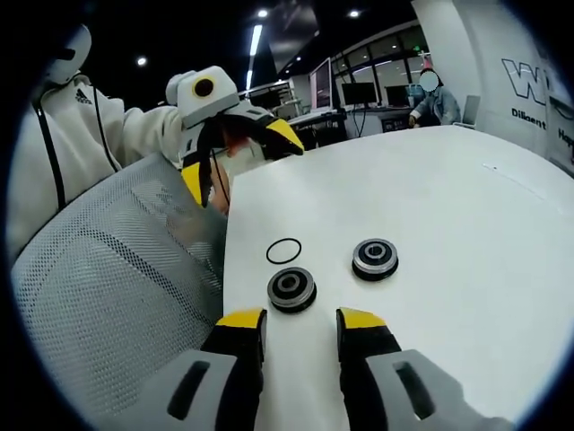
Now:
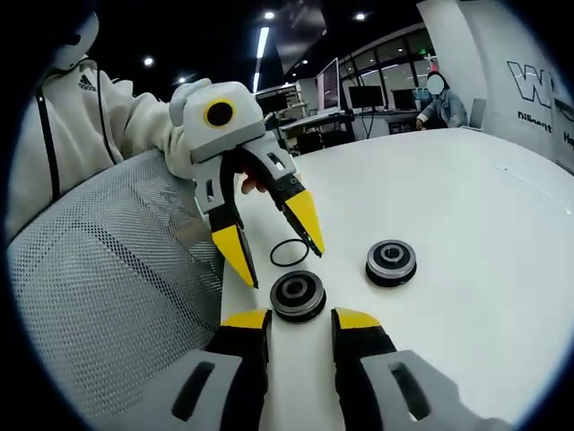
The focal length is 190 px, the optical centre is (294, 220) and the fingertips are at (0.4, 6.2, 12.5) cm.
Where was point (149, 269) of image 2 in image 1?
[155, 271]
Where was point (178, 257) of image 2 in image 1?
[179, 257]
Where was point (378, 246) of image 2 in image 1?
[362, 244]
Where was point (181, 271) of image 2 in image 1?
[182, 271]
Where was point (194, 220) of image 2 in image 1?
[191, 220]
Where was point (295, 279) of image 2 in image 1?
[289, 275]
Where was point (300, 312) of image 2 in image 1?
[293, 304]
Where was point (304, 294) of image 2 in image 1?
[297, 288]
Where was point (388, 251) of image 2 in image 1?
[372, 249]
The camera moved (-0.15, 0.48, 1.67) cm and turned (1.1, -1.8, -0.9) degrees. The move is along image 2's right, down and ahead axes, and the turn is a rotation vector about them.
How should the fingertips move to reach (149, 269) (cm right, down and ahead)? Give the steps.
Same point in image 1: (155, 271)
Lens distortion: too large to triangulate
Depth by eye ~ 13.9 cm
Right of the camera ~ -13.9 cm
Down from the camera ~ 4.7 cm
From the fingertips = (right, down, depth) - fingertips = (-13.9, 4.7, 13.9) - (0.4, 6.2, 12.5) = (-14.3, -1.5, 1.4) cm
Would the fingertips close on that exact spot? no
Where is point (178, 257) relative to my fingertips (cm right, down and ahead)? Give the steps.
Same point in image 1: (179, 257)
Lens distortion: too large to triangulate
Depth by eye ~ 18.9 cm
Right of the camera ~ -13.4 cm
Down from the camera ~ 4.3 cm
From the fingertips = (right, down, depth) - fingertips = (-13.4, 4.3, 18.9) - (0.4, 6.2, 12.5) = (-13.8, -1.9, 6.4) cm
Would the fingertips close on that exact spot? no
